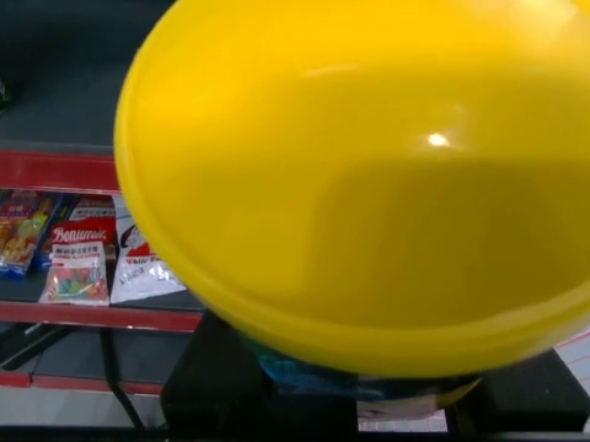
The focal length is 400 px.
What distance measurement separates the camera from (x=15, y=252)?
0.782 meters

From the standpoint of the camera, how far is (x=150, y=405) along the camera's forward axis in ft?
3.555

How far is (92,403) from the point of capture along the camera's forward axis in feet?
3.552

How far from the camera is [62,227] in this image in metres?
0.797

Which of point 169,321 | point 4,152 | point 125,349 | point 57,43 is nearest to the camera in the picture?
point 4,152

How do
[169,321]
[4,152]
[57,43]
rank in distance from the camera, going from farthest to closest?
1. [169,321]
2. [57,43]
3. [4,152]

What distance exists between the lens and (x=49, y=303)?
75.6cm

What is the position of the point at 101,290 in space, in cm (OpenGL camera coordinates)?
(-35.4, -12.8, -75.4)

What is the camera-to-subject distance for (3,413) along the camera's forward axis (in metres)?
1.096

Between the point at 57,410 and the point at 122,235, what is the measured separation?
63.6 cm

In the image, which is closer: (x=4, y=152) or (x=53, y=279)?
(x=4, y=152)

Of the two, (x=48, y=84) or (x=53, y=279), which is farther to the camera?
(x=53, y=279)

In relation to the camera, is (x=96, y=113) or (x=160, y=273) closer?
(x=96, y=113)

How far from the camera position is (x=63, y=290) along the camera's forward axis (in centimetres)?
75.9

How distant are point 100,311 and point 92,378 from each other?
434 millimetres

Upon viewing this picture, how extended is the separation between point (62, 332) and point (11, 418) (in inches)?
9.66

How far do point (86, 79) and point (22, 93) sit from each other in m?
0.065

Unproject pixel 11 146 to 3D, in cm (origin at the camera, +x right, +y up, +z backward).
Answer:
(-26.9, 7.1, -39.7)

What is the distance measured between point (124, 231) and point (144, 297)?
133mm

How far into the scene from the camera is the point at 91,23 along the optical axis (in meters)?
0.523

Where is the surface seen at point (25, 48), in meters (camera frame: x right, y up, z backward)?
(-0.321, 0.206, -0.497)

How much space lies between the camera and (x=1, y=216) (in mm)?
822

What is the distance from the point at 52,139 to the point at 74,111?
43 mm
